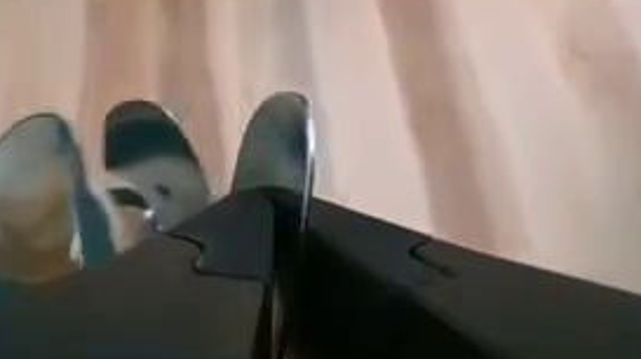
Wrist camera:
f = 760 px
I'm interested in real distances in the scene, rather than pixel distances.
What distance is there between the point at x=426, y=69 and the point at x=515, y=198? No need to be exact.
9 cm
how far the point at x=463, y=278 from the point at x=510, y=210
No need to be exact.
33 cm
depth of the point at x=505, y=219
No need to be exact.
38 cm
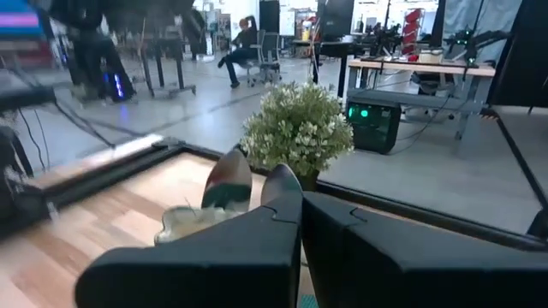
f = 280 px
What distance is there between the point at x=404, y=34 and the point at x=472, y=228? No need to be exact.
356 cm
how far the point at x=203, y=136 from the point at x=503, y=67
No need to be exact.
404 cm
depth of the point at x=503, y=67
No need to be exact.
366 cm
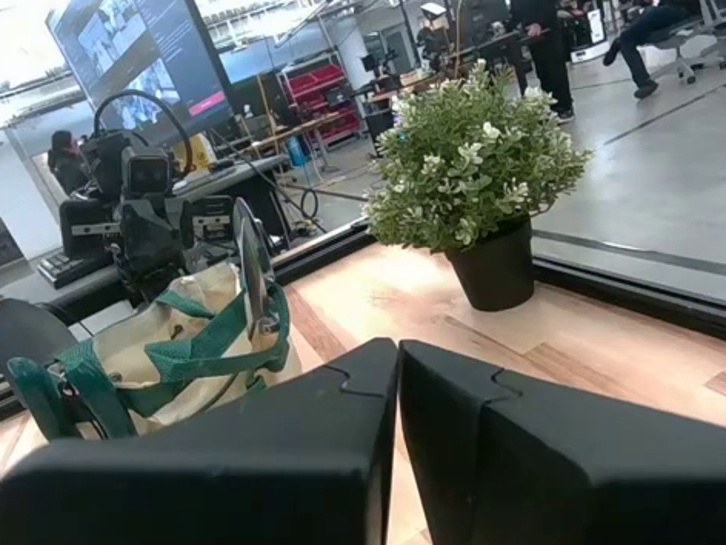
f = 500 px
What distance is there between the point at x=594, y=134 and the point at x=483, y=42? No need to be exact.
128 cm
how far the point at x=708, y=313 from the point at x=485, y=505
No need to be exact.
36 cm
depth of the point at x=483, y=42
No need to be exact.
448 cm
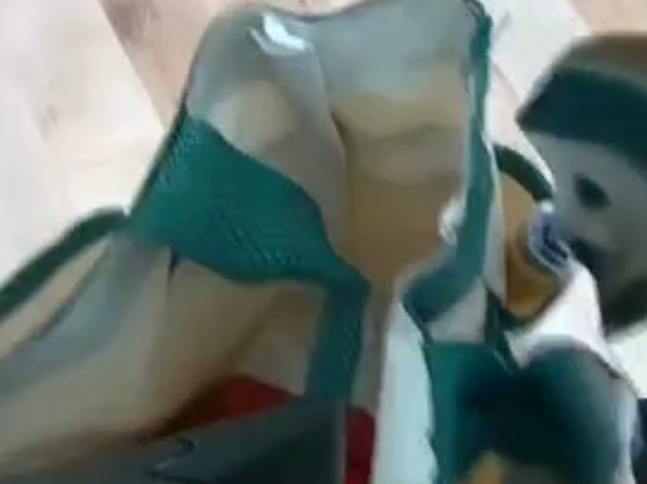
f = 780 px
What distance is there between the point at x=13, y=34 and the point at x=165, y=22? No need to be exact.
6 cm
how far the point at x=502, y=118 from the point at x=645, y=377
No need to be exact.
12 cm
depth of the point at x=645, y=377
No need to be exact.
26 cm
